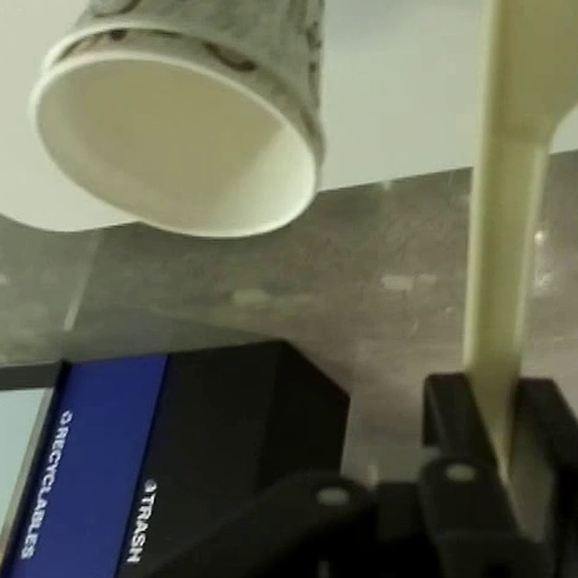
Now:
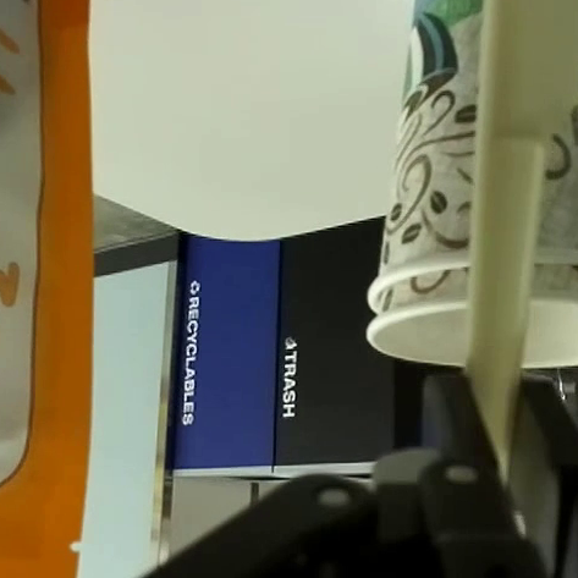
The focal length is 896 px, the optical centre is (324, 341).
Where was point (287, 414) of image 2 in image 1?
[132, 559]
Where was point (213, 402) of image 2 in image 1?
[58, 537]
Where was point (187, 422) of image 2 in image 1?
[26, 555]
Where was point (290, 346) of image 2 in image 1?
[149, 488]
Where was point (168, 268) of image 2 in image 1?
[43, 395]
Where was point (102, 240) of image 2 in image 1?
out of view
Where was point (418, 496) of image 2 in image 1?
on the gripper
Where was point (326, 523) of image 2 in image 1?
on the gripper
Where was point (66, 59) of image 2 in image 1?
out of view
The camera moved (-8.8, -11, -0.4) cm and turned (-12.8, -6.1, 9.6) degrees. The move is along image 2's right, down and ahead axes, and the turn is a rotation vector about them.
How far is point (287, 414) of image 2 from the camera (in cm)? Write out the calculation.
Same point in image 1: (132, 559)
Lens distortion: small
With the camera's turn undone = (132, 559) rotated by (12.8, 6.1, -9.6) degrees = (255, 373)
Parallax in y = 373 - 414 = -41 px
Pixels from centre = 373 - 341 = 32 px
Depth = (focal length * move down - pixels from centre * move ahead) / parallax = (896 * (-11) - 32 * (-0.4)) / (-41) = (-9856 - (-12.8)) / (-41) = -9843.2 / (-41) = 240.1 cm
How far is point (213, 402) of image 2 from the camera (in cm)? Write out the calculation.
Same point in image 1: (58, 537)
Lens distortion: small
With the camera's turn undone = (58, 537) rotated by (12.8, 6.1, -9.6) degrees = (183, 364)
Parallax in y = 364 - 402 = -38 px
Pixels from centre = 364 - 341 = 23 px
Depth = (focal length * move down - pixels from centre * move ahead) / parallax = (896 * (-11) - 23 * (-0.4)) / (-38) = (-9856 - (-9.2)) / (-38) = -9846.8 / (-38) = 259.1 cm
